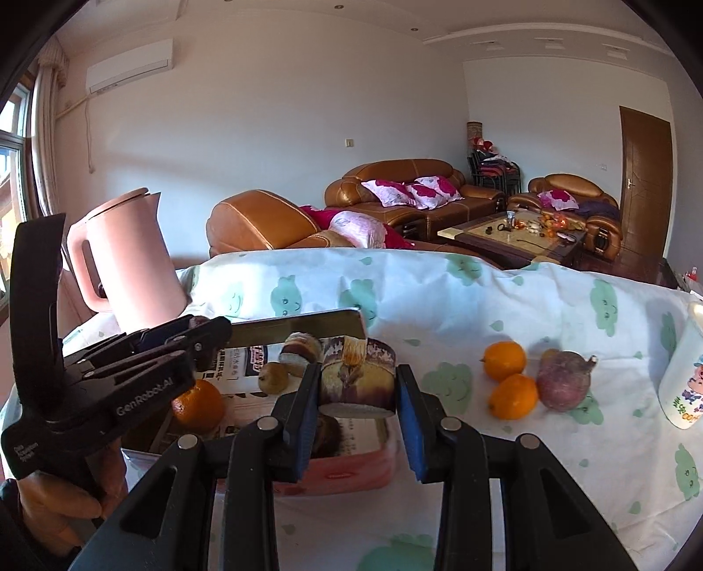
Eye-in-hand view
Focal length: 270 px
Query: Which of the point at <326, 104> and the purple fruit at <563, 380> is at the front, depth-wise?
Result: The purple fruit at <563, 380>.
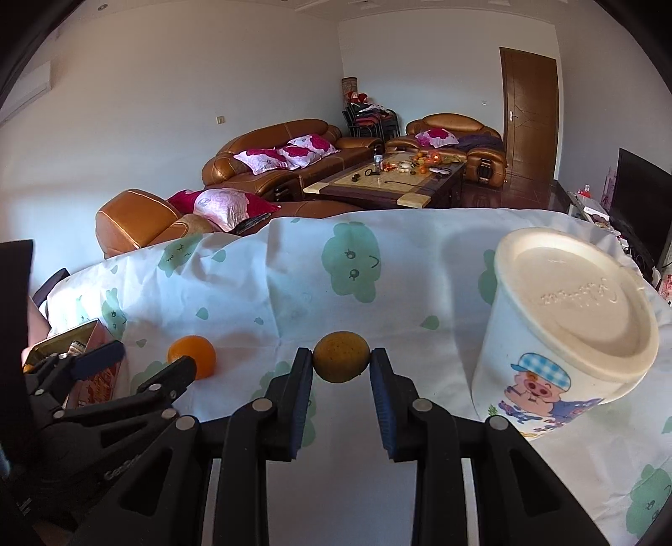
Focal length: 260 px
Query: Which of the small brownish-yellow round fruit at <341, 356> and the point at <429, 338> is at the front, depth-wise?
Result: The small brownish-yellow round fruit at <341, 356>.
